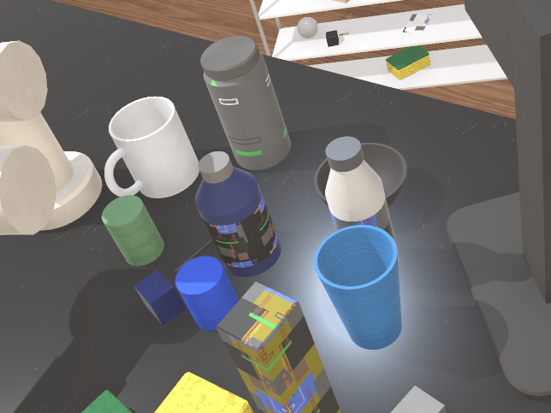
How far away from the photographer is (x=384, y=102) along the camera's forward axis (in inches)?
36.11

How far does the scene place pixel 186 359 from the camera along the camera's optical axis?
72.0 centimetres

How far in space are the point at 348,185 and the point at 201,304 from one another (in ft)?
0.592

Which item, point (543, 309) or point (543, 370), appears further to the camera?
point (543, 309)

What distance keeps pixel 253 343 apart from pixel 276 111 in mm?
423

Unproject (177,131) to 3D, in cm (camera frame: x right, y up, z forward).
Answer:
(-11.0, 8.4, 86.2)

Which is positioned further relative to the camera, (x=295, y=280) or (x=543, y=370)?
(x=295, y=280)

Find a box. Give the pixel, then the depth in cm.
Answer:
(286, 377), 50.2 cm

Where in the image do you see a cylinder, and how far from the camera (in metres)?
[206,291], 0.697 metres

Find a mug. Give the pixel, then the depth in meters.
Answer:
(153, 154), 0.852 meters

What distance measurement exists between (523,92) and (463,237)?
8.46 inches

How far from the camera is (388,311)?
2.087 ft

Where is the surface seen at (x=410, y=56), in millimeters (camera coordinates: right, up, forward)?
(368, 409, 2089)

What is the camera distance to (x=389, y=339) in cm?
66.6

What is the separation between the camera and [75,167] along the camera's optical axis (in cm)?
92.4

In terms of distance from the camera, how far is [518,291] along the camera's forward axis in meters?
0.666

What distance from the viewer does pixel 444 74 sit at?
2.060 m

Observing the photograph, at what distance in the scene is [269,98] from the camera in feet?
2.722

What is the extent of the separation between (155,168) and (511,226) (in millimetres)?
391
